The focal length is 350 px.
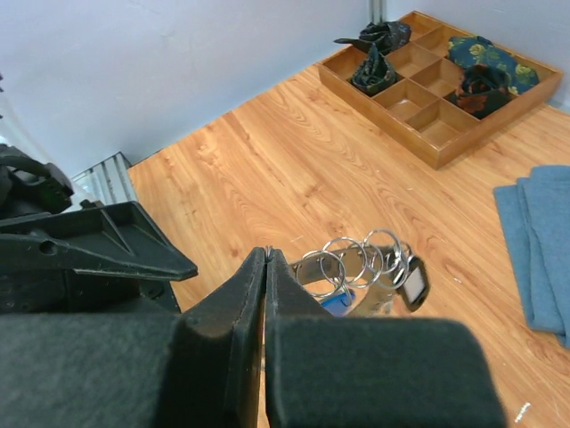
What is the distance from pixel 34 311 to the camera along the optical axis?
0.699 feet

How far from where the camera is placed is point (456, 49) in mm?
622

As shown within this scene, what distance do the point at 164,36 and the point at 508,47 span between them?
0.66 meters

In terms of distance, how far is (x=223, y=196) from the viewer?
0.65 m

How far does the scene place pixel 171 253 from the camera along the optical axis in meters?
0.21

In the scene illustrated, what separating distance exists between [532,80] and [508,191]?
225mm

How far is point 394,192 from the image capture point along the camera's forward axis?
564mm

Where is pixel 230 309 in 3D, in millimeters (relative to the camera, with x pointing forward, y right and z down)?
(82, -12, 23)

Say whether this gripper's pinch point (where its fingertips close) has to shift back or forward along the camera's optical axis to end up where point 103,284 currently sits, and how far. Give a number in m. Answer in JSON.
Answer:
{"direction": "forward", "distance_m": 0.088}

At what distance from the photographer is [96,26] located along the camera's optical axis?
0.62 meters

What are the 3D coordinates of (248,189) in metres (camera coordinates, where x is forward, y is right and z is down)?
(0.643, -0.063, -0.041)

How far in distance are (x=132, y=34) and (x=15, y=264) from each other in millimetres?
615

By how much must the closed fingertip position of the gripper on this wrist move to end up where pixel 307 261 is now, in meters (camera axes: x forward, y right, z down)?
(0.028, 0.019, 0.006)

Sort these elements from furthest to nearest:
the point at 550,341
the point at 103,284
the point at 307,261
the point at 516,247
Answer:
1. the point at 516,247
2. the point at 550,341
3. the point at 103,284
4. the point at 307,261

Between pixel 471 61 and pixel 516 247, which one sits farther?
pixel 471 61

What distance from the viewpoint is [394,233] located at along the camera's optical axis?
1.711 ft

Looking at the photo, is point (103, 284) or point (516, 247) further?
point (516, 247)

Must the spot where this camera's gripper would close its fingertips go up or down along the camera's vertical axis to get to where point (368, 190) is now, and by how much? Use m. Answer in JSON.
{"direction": "up", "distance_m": 0.055}

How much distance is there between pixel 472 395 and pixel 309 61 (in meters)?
0.95

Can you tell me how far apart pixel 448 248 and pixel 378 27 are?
481 mm

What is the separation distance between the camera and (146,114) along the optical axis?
0.77m

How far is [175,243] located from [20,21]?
0.44 meters

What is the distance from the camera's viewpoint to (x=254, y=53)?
31.53 inches

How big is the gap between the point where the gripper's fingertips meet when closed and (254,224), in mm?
446

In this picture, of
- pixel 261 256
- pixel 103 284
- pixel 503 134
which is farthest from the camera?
pixel 503 134

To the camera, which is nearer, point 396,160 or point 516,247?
point 516,247

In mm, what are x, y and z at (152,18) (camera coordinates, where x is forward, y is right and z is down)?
(656, -248, -369)
